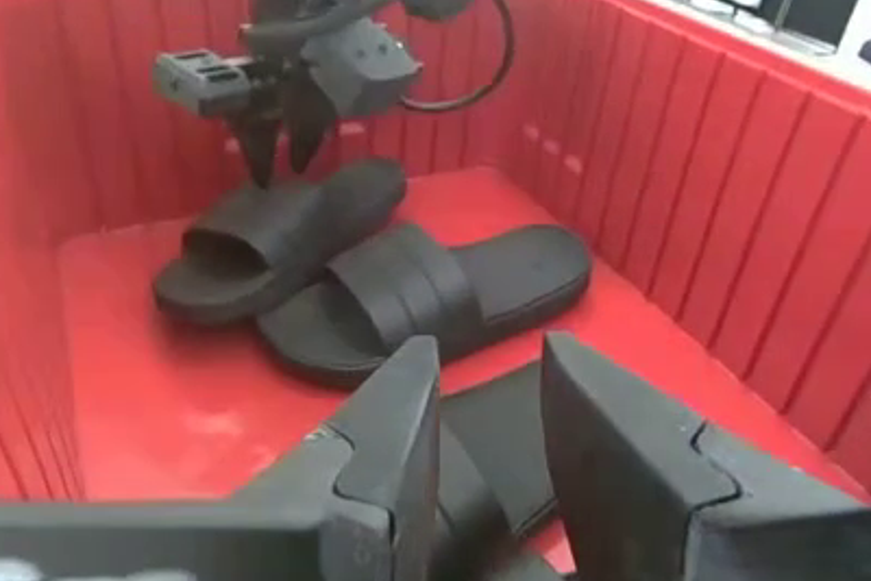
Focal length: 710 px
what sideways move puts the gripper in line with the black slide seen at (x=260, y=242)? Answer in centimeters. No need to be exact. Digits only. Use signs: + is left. +12
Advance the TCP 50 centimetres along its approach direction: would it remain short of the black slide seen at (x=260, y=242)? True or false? False
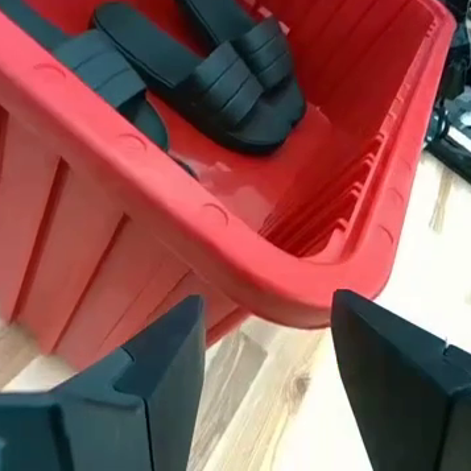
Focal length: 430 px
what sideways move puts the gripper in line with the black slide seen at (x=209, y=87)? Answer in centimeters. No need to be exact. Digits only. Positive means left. +4
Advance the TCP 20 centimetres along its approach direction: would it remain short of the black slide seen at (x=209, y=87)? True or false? True
